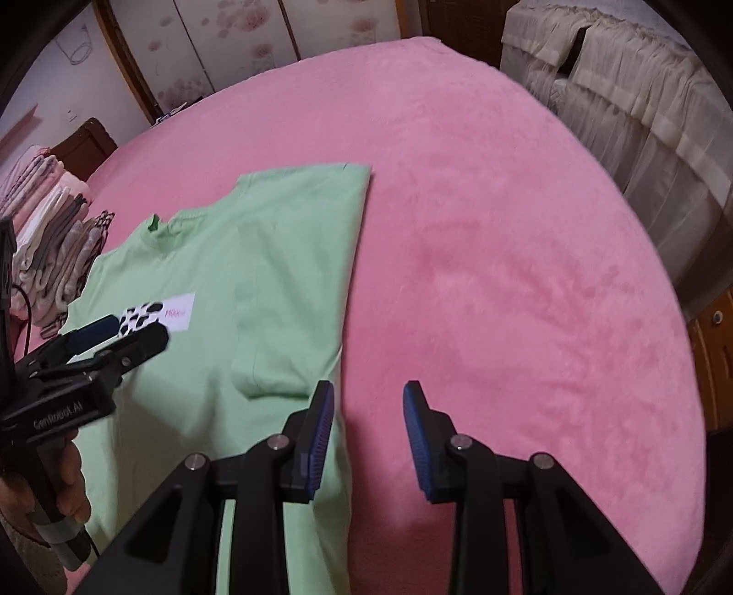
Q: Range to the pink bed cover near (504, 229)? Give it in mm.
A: 188 millimetres.
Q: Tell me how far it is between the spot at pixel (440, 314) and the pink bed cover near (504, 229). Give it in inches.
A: 3.5 inches.
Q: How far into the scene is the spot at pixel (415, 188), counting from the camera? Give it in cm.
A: 22.1 centimetres.
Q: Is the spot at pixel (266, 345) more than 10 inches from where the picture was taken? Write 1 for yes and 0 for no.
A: 0
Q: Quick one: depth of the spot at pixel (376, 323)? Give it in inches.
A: 6.8 inches.
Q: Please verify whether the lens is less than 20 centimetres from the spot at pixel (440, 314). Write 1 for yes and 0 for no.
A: 1
